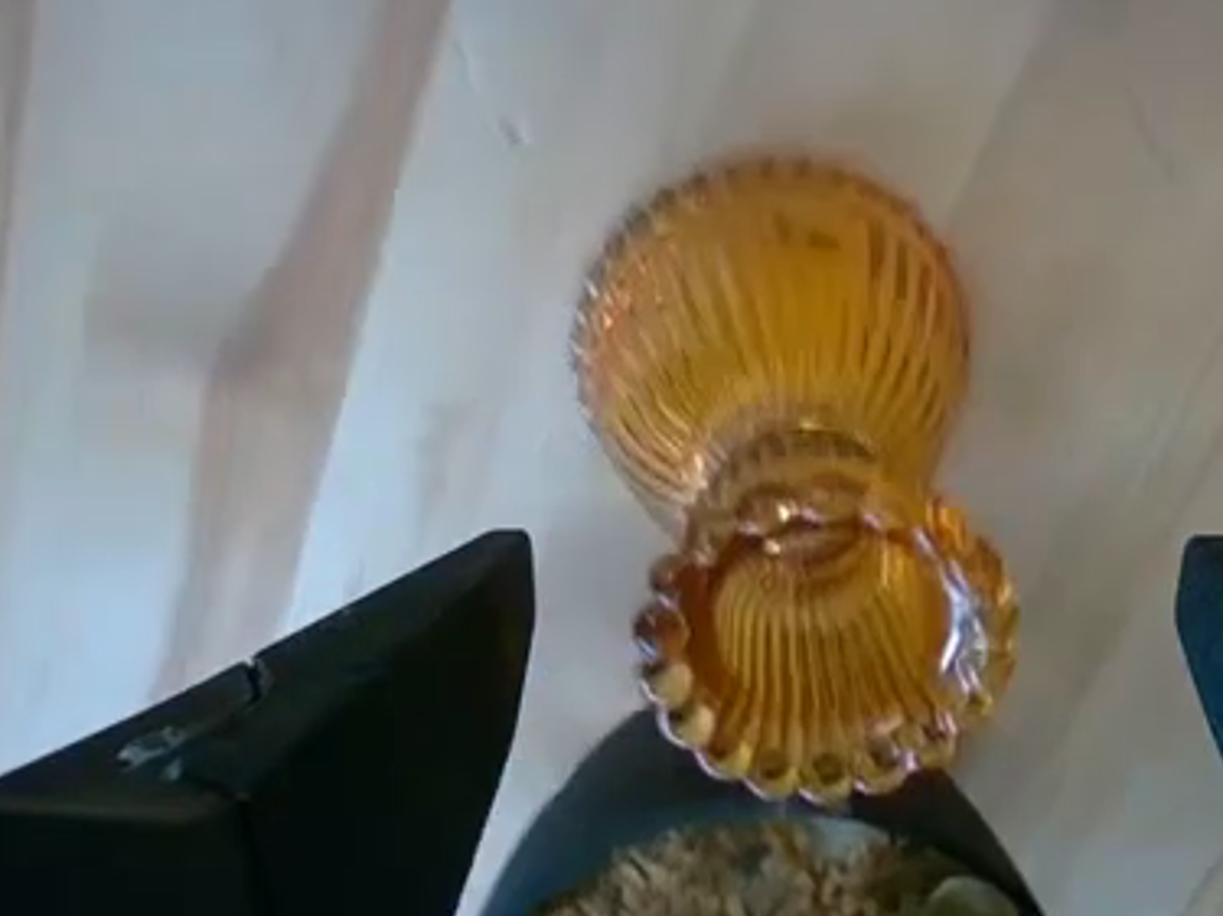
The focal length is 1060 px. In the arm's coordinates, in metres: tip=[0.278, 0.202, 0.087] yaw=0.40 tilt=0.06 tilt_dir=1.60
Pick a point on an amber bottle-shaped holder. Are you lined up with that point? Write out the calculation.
Amber bottle-shaped holder: pixel (771, 334)
Spot straight below the gripper: (863, 606)
Offset right in the image: about -0.008 m
Offset up in the image: about 0.020 m
Image right, in the arm's axes = (cos(yaw), sin(yaw)) = (cos(0.40), sin(0.40)) = (0.921, 0.389)
Image up, in the arm's axes = (-sin(yaw), cos(yaw)) = (-0.389, 0.921)
Move = offset right * image right + offset up * image up = -0.008 * (0.921, 0.389) + 0.020 * (-0.389, 0.921) = (-0.015, 0.015) m
Target = tip + move = (0.278, 0.202) + (-0.015, 0.015) = (0.263, 0.217) m
Distance to move = sqrt((-0.015)^2 + 0.015^2) = 0.021 m
Lined up (within 0.02 m)? 0.021 >= 0.02, so no
